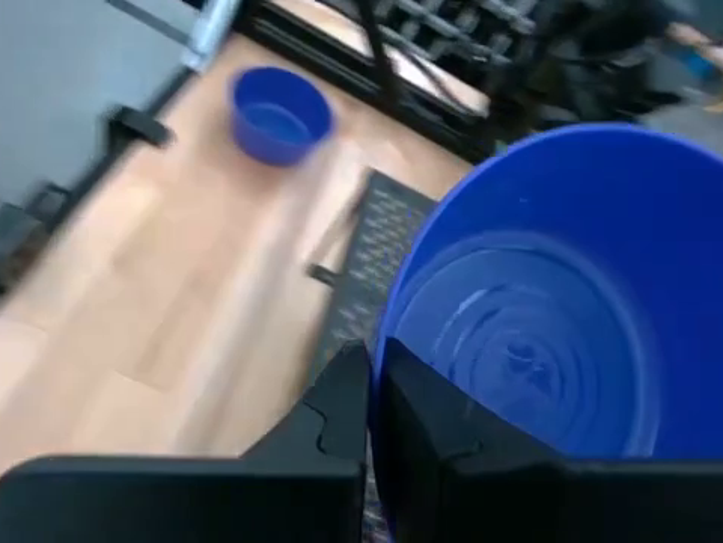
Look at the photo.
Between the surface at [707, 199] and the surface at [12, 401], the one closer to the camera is the surface at [707, 199].
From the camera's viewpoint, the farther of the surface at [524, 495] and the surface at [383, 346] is the surface at [383, 346].
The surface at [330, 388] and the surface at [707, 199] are 113 millimetres apart.
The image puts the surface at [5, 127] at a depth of 1241 millimetres.
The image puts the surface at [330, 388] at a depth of 77 millimetres.
